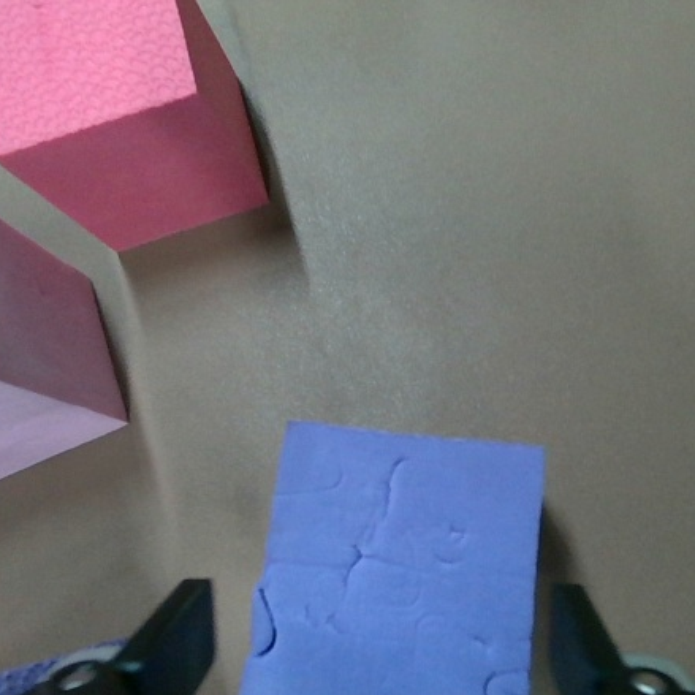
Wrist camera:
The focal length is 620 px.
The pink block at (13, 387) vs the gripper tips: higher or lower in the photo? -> Higher.
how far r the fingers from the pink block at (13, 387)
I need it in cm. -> Approximately 11.2 centimetres.
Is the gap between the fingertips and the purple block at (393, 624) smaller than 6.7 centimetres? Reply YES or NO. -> YES.
